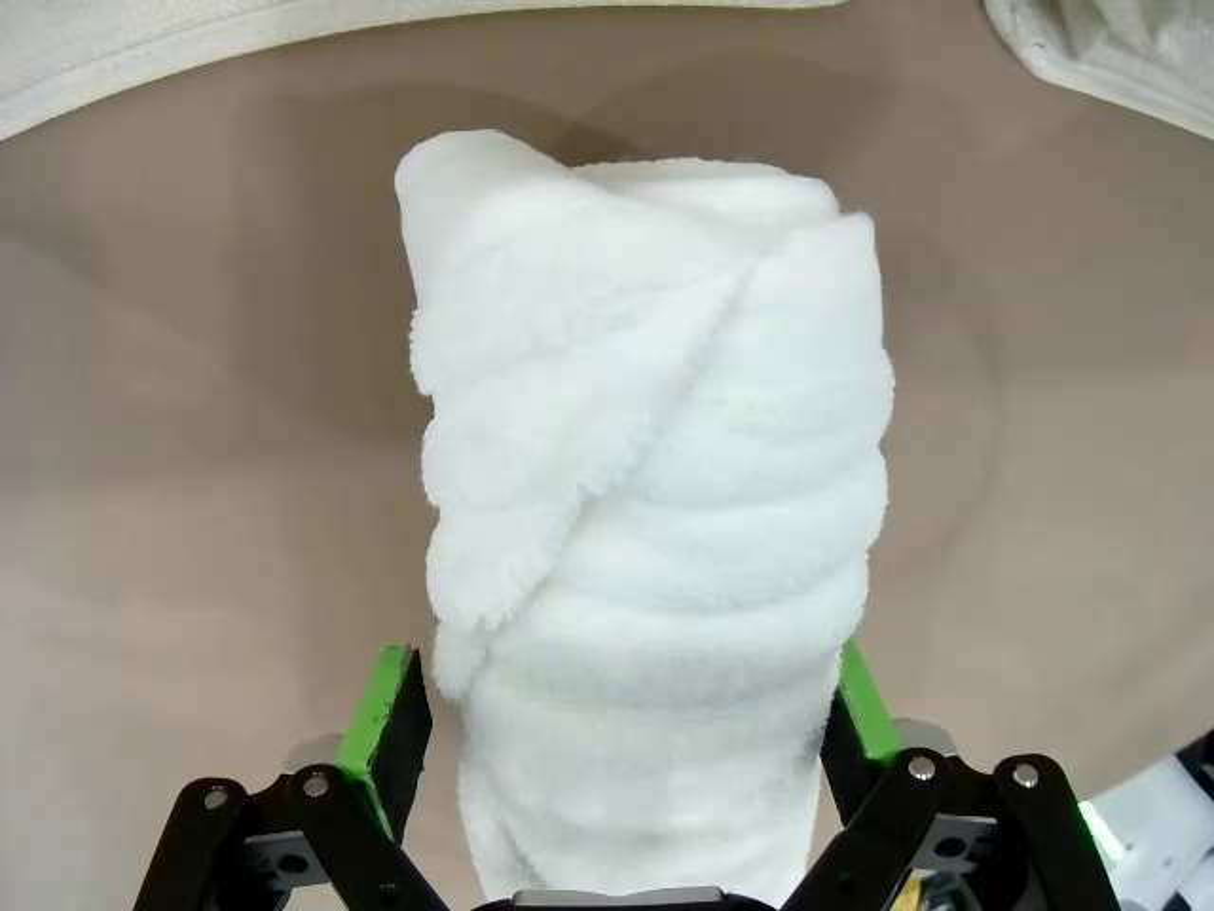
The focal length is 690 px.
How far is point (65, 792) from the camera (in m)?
0.164
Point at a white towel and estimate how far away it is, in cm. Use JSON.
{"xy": [657, 553], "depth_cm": 9.0}
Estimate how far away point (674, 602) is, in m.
0.092
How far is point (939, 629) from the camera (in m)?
0.190
